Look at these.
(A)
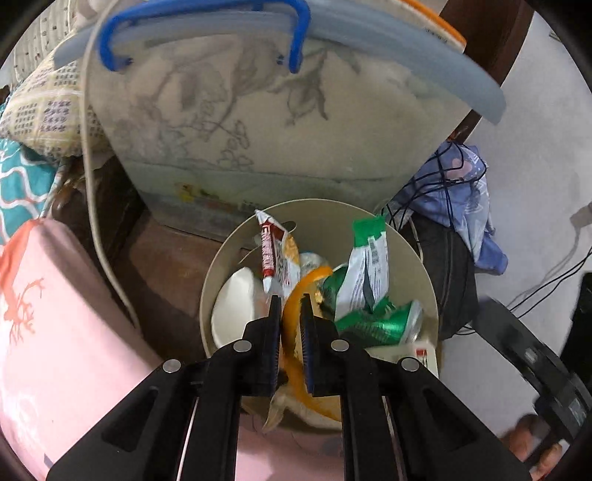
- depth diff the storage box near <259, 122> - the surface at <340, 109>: 2.2 centimeters
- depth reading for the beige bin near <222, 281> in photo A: 17.6 centimeters
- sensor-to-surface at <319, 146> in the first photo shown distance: 17.7 centimeters
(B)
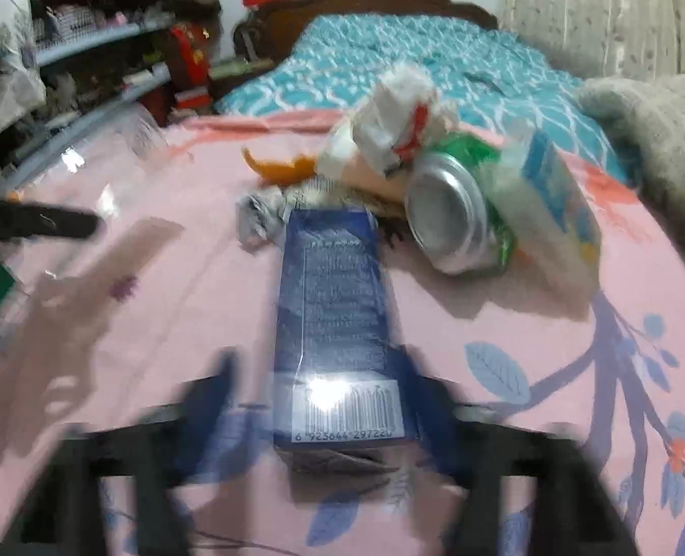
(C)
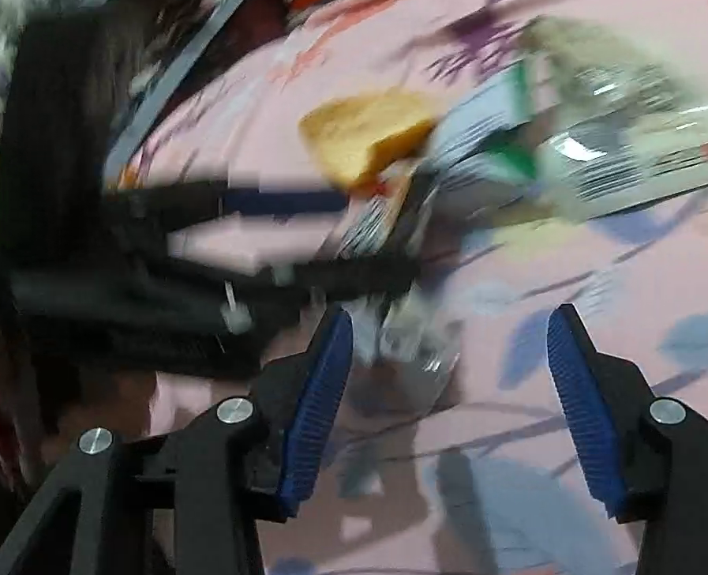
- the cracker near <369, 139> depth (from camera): 26.3 centimeters
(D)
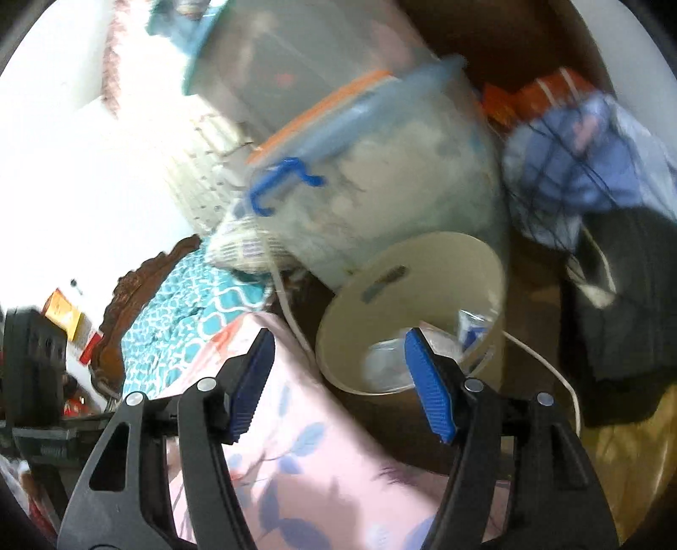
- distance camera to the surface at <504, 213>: 41.0 centimeters
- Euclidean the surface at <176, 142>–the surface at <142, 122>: 57.8 centimeters
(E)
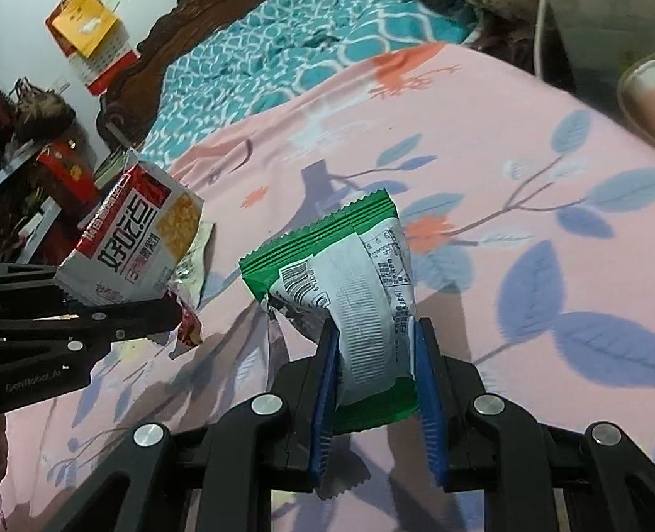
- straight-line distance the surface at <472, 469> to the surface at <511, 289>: 9.9 centimeters
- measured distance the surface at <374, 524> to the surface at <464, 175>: 18.8 centimeters
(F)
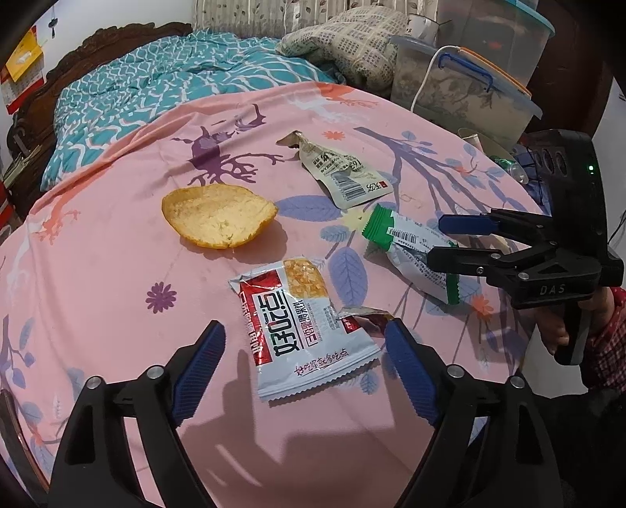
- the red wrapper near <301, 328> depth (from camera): 13.3 centimeters
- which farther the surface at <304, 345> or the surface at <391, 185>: the surface at <391, 185>
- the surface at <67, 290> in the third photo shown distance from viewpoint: 11.7 centimeters
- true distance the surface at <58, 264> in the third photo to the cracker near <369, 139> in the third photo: 18.5 centimeters
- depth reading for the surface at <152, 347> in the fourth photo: 121.6 centimeters
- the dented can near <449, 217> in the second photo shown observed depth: 15.4 centimeters
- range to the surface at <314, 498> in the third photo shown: 17.3 centimeters
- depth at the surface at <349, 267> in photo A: 18.1 centimeters
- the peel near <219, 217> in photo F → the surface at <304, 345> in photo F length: 12.7 centimeters
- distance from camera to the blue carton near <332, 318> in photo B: 11.0 centimeters
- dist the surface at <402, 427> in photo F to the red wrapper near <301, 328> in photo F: 9.2 centimeters
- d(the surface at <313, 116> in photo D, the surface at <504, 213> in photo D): 37.6 centimeters
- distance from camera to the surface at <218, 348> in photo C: 12.3 centimeters
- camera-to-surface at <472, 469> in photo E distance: 6.4 centimeters
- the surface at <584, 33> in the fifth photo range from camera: 35.0 centimeters
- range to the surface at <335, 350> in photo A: 7.6 centimeters
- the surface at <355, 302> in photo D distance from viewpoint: 35.2 centimeters
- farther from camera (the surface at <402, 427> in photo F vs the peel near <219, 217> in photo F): the peel near <219, 217> in photo F
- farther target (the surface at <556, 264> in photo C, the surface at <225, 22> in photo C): the surface at <225, 22> in photo C
